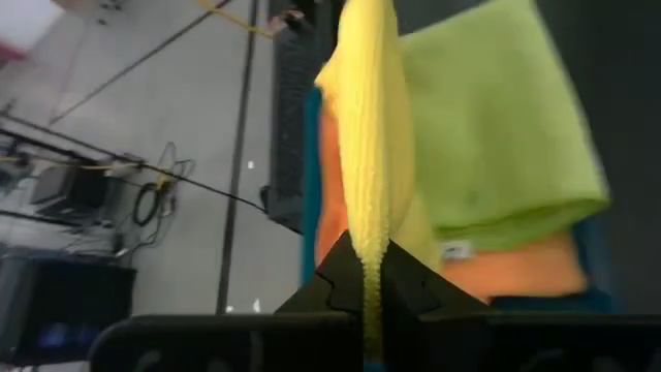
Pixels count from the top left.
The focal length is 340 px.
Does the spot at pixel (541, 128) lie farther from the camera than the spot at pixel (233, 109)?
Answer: nope
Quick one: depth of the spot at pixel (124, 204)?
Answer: Around 2.55 meters.
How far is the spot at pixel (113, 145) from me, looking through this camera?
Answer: It's about 2.98 meters away.
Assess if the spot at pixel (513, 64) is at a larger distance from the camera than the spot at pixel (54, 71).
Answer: nope
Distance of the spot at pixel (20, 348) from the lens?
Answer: Maybe 1.73 meters.
